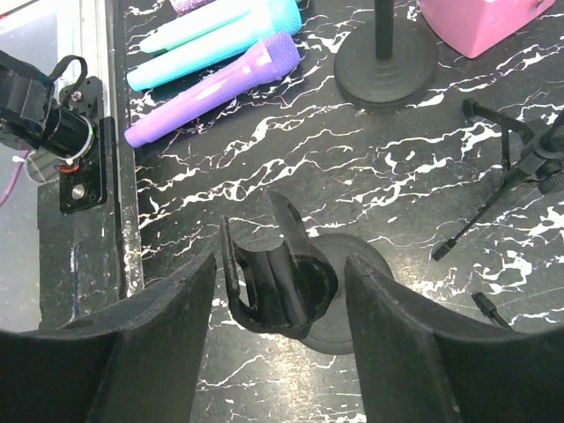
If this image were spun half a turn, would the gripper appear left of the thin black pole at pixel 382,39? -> No
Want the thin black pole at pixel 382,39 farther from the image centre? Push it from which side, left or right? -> Left
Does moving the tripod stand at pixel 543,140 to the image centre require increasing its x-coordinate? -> No
